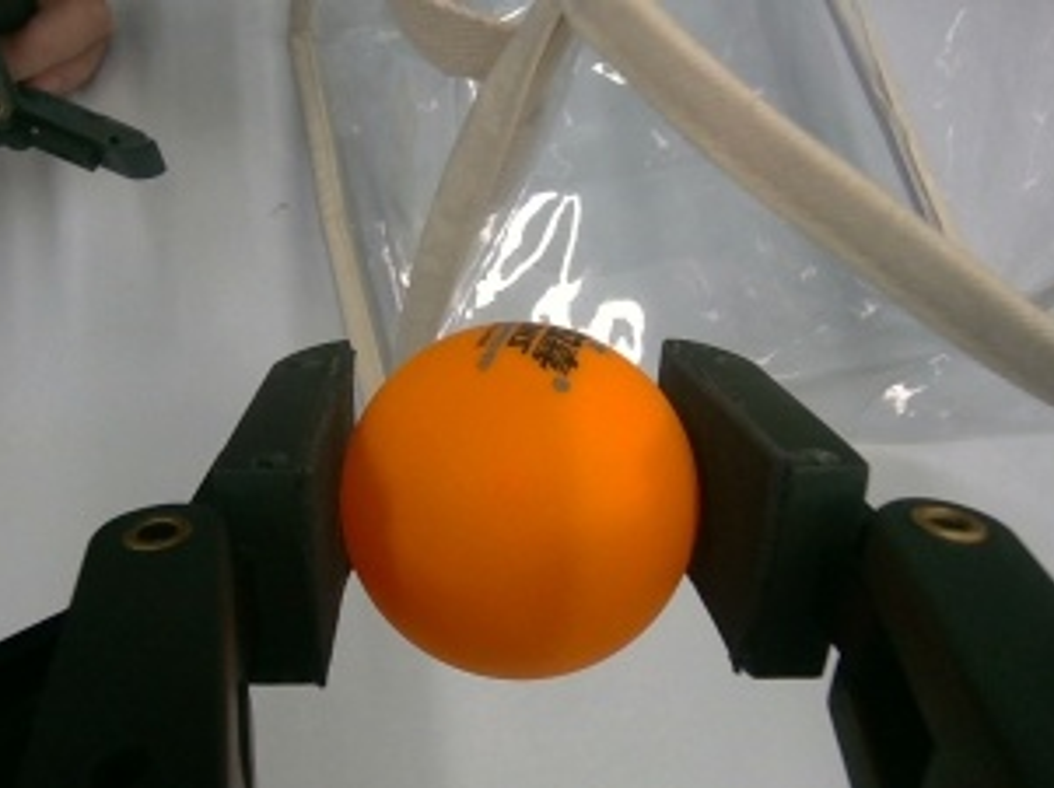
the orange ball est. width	1.7 in
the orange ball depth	3.3 in
